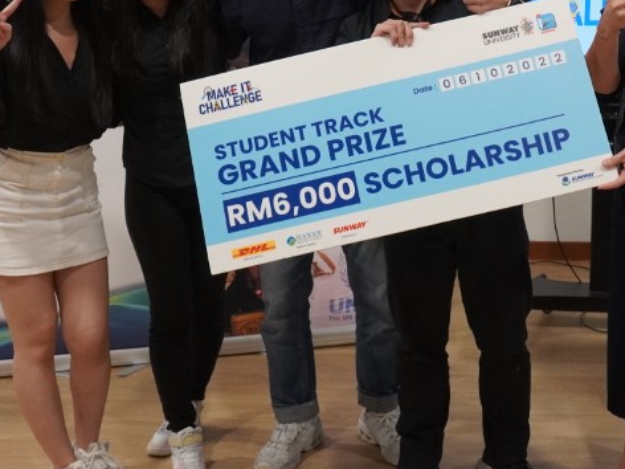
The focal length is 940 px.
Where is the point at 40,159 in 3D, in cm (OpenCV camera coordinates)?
(-65, -18, 230)

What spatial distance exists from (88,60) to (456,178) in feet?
3.06

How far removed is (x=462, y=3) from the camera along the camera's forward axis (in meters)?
2.12

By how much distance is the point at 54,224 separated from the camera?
2.33 metres

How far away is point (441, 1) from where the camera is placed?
6.98 ft

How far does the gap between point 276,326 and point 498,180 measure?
0.88 m

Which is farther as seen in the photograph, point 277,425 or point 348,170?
point 277,425

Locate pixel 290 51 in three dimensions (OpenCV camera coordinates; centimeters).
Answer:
(-5, -45, 230)

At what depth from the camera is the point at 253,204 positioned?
2.13 metres

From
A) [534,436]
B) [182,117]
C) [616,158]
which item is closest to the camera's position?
[616,158]

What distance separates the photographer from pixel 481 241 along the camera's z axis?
7.09 feet

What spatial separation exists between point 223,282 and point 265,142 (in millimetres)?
683

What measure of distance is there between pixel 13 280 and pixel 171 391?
548mm

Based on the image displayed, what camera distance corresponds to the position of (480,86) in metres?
2.05

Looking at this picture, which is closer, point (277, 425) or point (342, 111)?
point (342, 111)

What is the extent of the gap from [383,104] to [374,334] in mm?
831

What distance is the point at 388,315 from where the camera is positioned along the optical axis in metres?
2.65

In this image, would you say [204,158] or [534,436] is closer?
[204,158]

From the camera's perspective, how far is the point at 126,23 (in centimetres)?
230

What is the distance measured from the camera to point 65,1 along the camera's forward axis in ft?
7.52

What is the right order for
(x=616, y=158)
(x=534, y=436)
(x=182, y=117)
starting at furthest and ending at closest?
(x=534, y=436), (x=182, y=117), (x=616, y=158)

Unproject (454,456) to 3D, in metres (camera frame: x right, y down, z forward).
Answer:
(0.42, 0.64, 2.74)

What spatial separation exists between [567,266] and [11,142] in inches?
125
